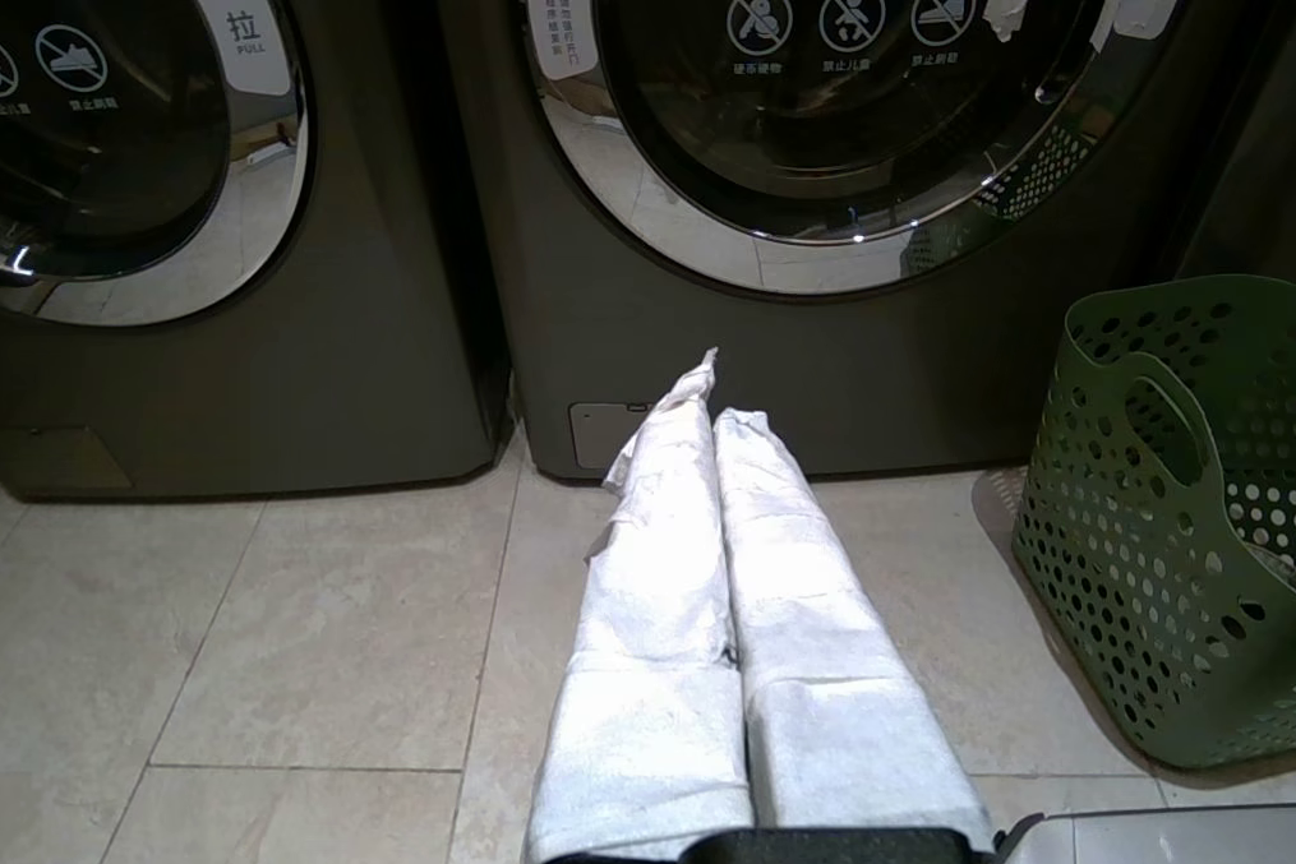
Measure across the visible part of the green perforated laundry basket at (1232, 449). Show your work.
Real size: about 46.0 cm
Endpoints: (1232, 276), (1232, 759)
Size in pixels = 759 - 276 = 483 px
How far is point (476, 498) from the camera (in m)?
1.07
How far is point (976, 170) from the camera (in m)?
0.77
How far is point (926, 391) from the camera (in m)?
0.95
